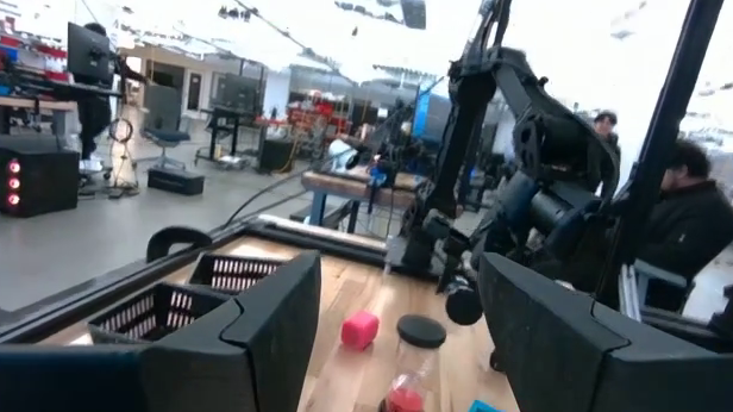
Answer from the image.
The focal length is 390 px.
How far do you reckon the spot at pixel column 239, row 401 is from the spot at pixel column 555, row 119, in m? No need to be exact. Just the number. 0.45
What depth does the camera see the spot at pixel column 239, row 401 at, in m? No need to be exact. Just the number. 0.06
What is the distance between the camera and the spot at pixel column 576, row 309, in m? No need to be exact. Just the number. 0.07
For the log: distance between the spot at pixel column 405, row 353 and the spot at pixel column 323, row 126, in m? No need to be exact. Just the number. 4.19
How far is the spot at pixel column 323, row 126 from where the picture was taken, in m? No need to be exact. Just the number. 4.38
Range to the spot at pixel column 318, row 388, in m? No need to be exact. Just the number. 0.39
Please tell me the depth of the spot at pixel column 368, row 262 as seen from the camera. Answer in m. No need to be exact. Just the number. 0.78
